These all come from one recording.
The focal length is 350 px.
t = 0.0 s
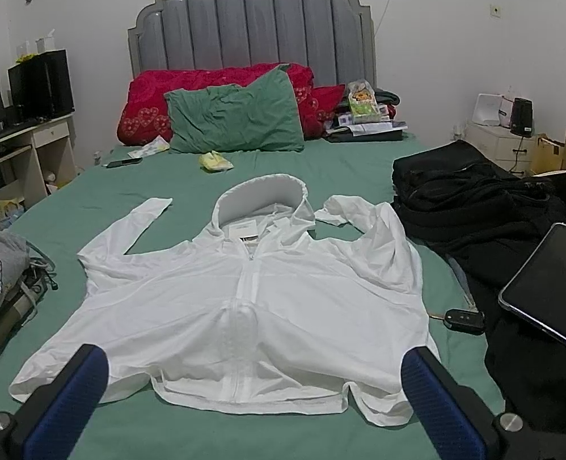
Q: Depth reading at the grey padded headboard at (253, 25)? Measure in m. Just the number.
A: 2.02
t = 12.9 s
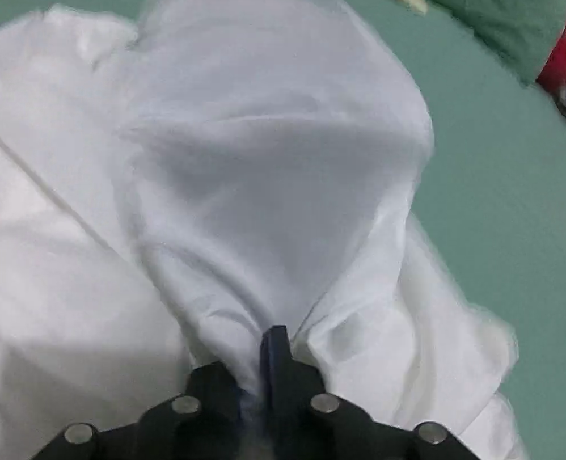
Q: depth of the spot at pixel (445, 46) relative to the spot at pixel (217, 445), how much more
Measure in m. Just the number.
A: 0.25
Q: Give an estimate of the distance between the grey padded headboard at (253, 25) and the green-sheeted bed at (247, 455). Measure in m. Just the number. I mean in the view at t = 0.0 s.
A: 2.34
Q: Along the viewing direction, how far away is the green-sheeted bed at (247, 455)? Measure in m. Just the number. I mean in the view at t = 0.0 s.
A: 0.33
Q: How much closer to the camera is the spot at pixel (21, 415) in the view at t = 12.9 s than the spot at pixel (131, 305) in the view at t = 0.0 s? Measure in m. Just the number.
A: 0.48
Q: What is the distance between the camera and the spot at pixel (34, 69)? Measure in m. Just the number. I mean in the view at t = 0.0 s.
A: 1.72
